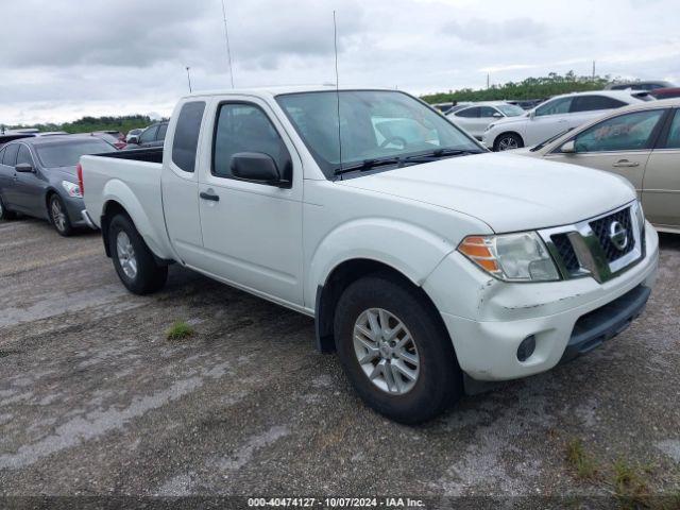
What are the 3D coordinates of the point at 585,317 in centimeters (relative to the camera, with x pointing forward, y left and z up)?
(304, -124, -31)

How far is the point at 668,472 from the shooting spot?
9.11ft

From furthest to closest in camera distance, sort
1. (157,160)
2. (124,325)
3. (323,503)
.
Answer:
(157,160)
(124,325)
(323,503)

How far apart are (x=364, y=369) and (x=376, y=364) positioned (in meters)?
0.08

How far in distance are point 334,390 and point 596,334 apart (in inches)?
62.3

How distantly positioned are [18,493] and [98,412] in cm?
76

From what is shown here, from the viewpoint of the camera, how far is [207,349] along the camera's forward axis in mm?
4508

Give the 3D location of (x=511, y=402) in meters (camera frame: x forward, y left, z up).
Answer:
(3.48, -0.99, -0.85)

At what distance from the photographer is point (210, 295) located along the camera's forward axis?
5766 millimetres

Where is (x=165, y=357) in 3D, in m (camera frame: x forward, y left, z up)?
(4.42, 1.28, -0.75)

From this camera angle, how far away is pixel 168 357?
174 inches

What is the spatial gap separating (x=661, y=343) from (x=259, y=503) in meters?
2.89

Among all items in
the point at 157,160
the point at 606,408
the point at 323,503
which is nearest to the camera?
the point at 323,503

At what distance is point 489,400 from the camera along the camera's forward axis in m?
3.52

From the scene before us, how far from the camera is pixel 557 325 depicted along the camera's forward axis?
2.79 m

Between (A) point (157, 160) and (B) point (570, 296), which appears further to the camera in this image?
(A) point (157, 160)

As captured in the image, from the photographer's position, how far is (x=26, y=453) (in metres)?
3.30

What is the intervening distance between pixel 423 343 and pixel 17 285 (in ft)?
17.9

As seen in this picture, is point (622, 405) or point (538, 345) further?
point (622, 405)

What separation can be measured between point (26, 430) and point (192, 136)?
7.69 ft

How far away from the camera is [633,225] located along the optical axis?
3457 mm

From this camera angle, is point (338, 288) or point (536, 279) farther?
point (338, 288)

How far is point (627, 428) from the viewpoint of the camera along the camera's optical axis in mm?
3131
